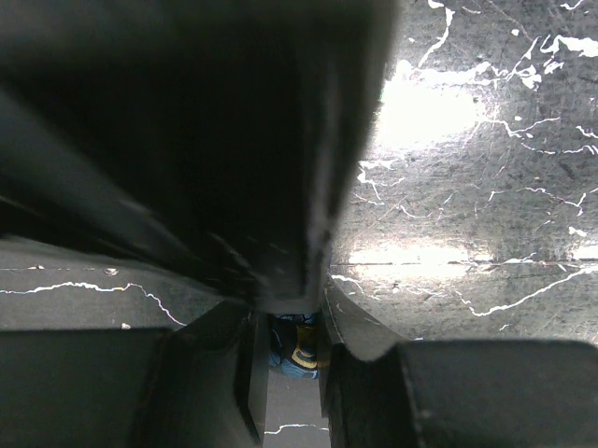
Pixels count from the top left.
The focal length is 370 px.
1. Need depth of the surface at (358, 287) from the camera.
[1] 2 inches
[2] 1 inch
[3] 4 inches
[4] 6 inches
4
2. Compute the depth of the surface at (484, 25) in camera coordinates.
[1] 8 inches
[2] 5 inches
2
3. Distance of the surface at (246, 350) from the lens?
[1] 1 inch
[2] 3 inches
2
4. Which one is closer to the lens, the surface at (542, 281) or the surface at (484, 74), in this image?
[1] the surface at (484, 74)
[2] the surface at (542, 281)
1
